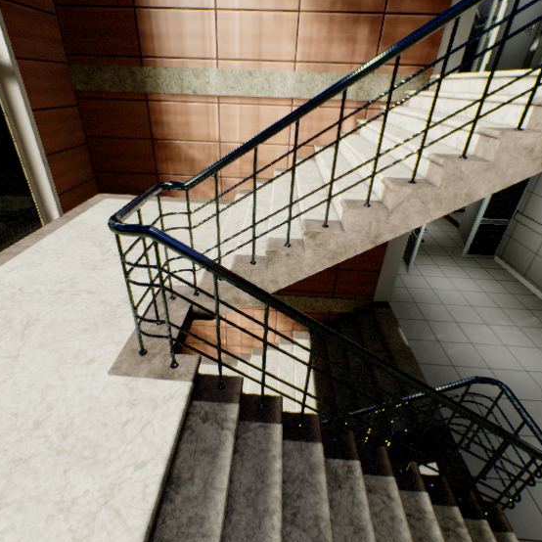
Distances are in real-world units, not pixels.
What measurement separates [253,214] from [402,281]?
16.5 ft

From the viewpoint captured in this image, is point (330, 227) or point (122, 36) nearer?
point (330, 227)

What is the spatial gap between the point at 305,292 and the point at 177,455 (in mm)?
4293

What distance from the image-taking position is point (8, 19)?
3.12 metres

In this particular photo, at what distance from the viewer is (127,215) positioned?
5.60 ft

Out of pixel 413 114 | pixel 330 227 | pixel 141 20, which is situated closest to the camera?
pixel 330 227

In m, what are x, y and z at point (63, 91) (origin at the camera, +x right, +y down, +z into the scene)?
(-2.72, -2.35, 3.99)

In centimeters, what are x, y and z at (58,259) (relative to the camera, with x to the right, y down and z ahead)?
(-218, -11, 312)

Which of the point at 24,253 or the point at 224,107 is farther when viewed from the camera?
the point at 224,107

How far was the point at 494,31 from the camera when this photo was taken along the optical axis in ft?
26.1

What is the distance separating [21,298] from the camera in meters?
2.54

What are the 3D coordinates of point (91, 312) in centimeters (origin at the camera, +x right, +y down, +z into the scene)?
(-143, 33, 244)

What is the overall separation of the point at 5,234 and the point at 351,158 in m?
3.96

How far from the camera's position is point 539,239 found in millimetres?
6289

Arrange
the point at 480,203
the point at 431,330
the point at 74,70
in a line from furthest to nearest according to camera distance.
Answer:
the point at 480,203 > the point at 431,330 > the point at 74,70

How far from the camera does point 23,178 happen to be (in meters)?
3.65

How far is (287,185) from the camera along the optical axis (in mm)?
3911

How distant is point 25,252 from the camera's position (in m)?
3.20

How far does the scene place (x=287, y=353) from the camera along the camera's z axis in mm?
1932

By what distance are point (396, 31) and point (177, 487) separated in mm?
4990

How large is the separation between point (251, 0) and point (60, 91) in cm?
266

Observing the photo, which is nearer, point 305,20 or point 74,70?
point 305,20

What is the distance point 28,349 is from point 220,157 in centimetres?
350
